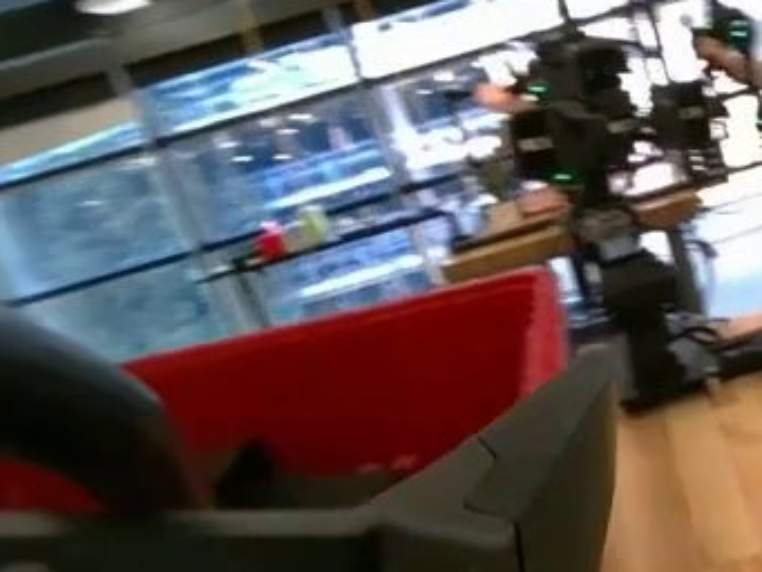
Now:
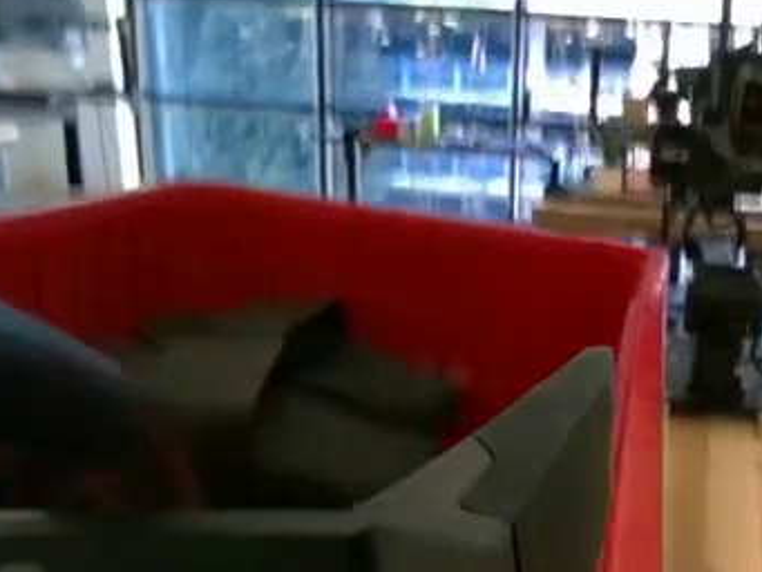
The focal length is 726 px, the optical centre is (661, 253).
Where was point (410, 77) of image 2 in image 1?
[280, 184]
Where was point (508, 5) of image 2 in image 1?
[350, 79]
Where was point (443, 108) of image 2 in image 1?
[325, 202]
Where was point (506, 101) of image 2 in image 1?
[384, 173]
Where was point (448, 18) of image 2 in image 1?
[295, 113]
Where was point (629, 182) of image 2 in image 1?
[525, 205]
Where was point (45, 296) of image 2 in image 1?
out of view
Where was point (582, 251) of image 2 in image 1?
[475, 296]
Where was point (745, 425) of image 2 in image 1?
[700, 398]
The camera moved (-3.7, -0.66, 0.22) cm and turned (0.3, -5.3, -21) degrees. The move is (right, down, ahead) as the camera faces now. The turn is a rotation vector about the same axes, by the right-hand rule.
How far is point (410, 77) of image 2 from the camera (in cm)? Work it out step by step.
Match in image 1: (280, 184)
Lens distortion: small
With the camera's turn undone = (280, 184) rotated by (-0.3, 5.3, 21) degrees = (407, 76)
Parallax in x = 407 − 410 = -3 px, too small to triangulate
Estimated depth ≈ 478.7 cm
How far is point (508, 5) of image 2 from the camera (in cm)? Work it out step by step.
Match in image 1: (350, 79)
Lens distortion: small
With the camera's turn undone = (350, 79) rotated by (-0.3, 5.3, 21) degrees = (504, 3)
Parallax in x = 504 − 508 = -4 px, too small to triangulate
Estimated depth ≈ 471.2 cm
